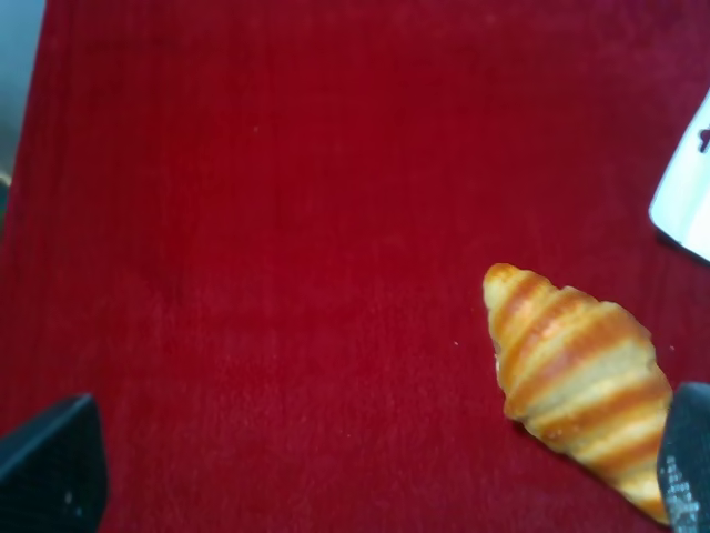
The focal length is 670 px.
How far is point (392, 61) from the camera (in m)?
0.460
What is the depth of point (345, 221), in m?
0.414
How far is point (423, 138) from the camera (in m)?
0.435
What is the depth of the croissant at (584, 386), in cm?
33.9
